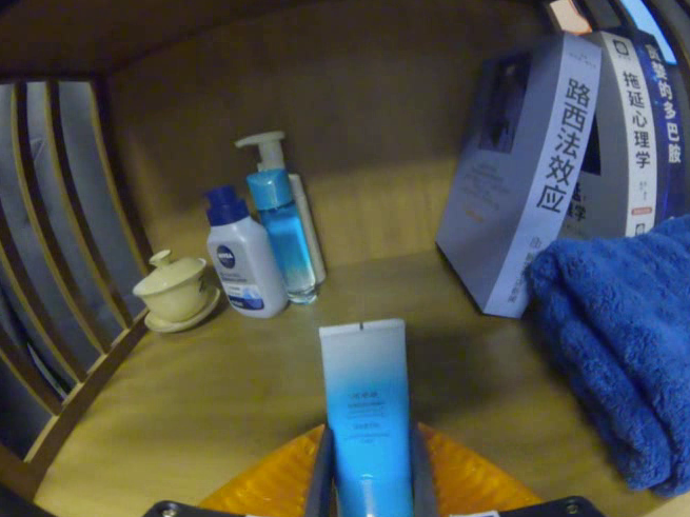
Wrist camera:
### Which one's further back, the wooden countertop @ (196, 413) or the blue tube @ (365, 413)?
wooden countertop

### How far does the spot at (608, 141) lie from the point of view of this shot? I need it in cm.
18

